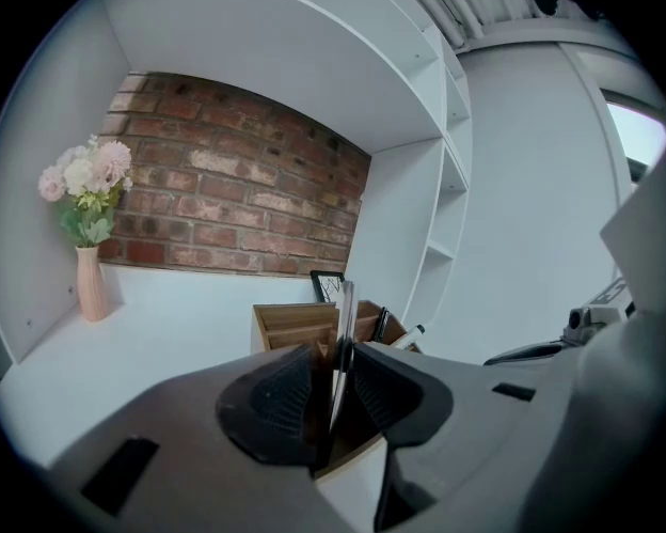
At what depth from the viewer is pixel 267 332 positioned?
136 mm

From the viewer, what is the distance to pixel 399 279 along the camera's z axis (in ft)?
1.171

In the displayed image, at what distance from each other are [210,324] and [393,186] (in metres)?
0.553

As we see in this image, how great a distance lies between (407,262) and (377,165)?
0.310 meters

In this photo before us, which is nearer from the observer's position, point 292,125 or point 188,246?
point 188,246

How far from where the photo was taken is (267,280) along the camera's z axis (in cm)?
38.7

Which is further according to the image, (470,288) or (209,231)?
(470,288)

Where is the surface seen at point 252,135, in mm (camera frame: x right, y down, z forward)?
(-205, -335, 318)

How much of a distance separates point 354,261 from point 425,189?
268 mm

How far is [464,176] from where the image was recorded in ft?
1.283

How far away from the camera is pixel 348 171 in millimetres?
507

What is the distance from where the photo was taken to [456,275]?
487 millimetres

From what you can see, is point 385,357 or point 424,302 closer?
point 385,357

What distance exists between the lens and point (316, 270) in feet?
1.500

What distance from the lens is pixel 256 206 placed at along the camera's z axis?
1.262 ft

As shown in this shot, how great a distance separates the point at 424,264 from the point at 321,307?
495mm

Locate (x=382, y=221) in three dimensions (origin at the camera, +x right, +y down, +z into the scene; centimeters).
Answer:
(13.1, -11.9, 40.7)

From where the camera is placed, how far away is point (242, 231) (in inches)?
15.04

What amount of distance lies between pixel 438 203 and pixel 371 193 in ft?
0.946

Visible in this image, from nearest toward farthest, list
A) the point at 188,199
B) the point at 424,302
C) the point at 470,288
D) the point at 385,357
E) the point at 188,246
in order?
1. the point at 385,357
2. the point at 188,199
3. the point at 188,246
4. the point at 470,288
5. the point at 424,302

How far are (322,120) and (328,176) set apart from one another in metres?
0.170

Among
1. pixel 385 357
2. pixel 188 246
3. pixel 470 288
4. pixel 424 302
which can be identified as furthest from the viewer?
pixel 424 302

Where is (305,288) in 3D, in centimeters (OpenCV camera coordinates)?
(-7.6, 6.3, 44.6)
